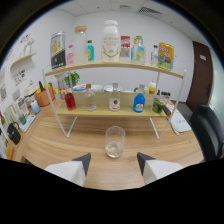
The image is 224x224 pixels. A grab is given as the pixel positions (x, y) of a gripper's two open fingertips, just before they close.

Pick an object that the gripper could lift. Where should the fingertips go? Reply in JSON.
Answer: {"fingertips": [[103, 138], [127, 139]]}

